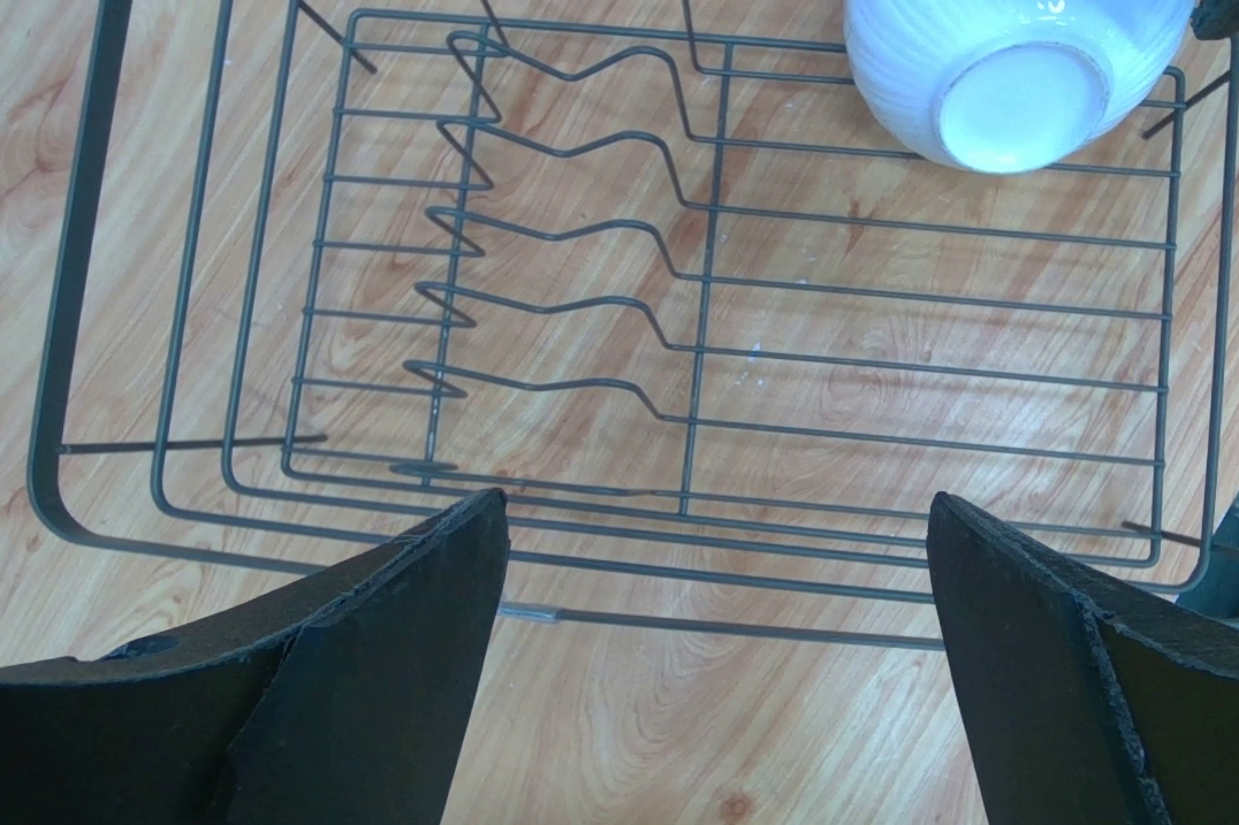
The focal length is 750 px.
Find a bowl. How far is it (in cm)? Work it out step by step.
Position in the image: (1000, 82)
Endpoints: (857, 87), (1153, 87)
Size in pixels = 1153 - 857 = 296 px
Real size ≈ 9.8 cm
Depth = focal length * real size / size in pixels = 750 * 9.8 / 296 = 24.8 cm
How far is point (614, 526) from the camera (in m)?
0.33
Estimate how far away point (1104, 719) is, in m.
0.08
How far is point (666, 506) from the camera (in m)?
0.33
